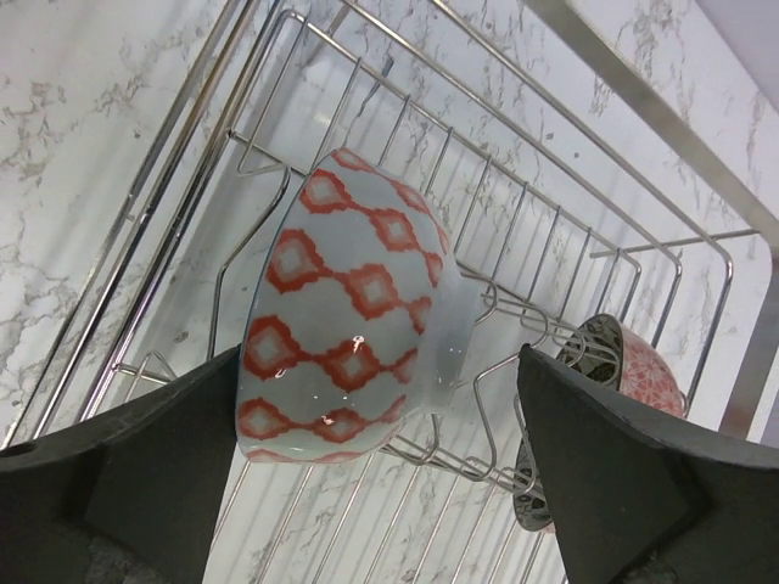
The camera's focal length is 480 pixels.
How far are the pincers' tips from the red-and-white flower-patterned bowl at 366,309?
Estimated at 2.5 cm.
